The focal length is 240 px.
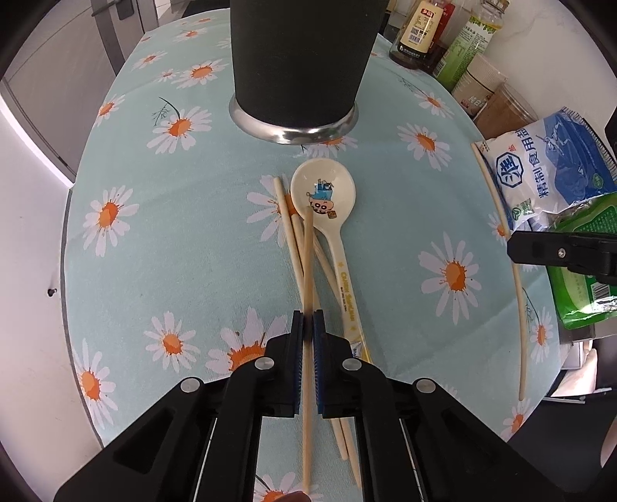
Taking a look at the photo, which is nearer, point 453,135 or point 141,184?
point 141,184

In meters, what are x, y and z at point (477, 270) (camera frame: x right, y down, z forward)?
(0.138, 0.010, 0.162)

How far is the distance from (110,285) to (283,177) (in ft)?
0.49

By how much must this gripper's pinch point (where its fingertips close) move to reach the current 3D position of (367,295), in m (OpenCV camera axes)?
(0.036, -0.012, 0.015)

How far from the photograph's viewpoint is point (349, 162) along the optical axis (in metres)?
0.17

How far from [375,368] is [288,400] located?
3.2 centimetres

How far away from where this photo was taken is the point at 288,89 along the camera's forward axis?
13.1cm

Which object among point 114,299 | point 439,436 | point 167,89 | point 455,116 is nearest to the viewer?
point 439,436

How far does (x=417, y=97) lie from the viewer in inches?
8.72

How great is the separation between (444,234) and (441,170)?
0.07 meters

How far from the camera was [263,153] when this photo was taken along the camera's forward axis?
167 mm

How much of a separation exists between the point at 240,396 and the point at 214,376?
0.07 m

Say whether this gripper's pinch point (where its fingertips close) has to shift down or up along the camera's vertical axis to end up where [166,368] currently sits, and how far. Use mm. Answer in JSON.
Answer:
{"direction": "down", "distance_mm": 33}

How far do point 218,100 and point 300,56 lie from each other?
117mm

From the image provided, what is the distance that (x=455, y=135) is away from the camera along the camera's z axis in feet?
0.69

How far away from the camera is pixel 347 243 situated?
0.15 meters

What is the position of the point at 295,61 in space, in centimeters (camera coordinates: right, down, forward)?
(-0.9, -11.9, 10.8)

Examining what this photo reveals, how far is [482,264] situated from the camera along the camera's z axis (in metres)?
0.17

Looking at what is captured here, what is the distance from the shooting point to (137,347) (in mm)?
116

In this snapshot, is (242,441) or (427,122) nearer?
(242,441)

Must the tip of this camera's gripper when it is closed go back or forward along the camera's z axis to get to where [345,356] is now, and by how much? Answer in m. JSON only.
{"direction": "back", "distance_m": 0.045}

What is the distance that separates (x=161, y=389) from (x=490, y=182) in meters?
0.34

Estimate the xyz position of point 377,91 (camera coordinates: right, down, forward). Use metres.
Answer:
(0.076, -0.187, 0.212)

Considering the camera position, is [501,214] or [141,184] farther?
[501,214]

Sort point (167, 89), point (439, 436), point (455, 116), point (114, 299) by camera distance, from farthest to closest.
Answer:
point (455, 116) > point (167, 89) > point (114, 299) > point (439, 436)

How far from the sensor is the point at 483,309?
0.15 meters

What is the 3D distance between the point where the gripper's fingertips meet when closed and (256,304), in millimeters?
32
